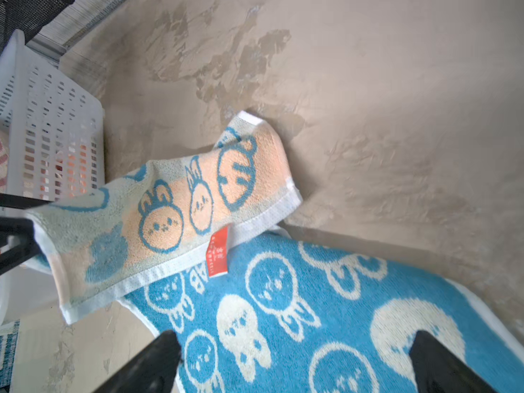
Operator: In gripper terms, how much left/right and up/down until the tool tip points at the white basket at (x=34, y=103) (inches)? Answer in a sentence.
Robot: Jog 12.9 inches left and 2.5 inches up.
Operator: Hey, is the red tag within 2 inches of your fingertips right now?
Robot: no
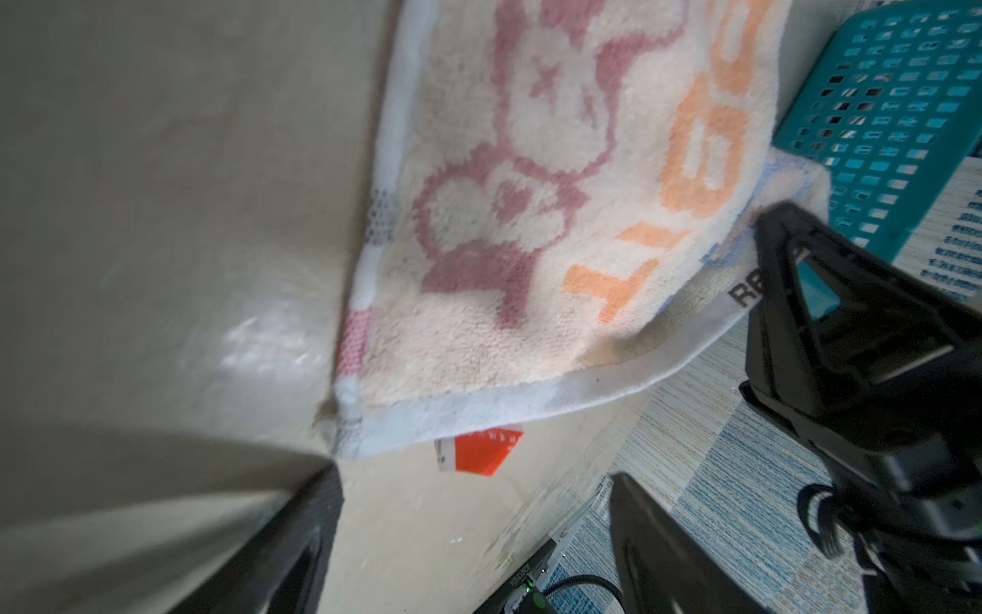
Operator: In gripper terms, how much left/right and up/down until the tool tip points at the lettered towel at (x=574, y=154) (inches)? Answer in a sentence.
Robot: Jog 1.0 inches right and 3.1 inches up.
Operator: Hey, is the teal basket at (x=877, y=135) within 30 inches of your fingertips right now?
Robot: yes
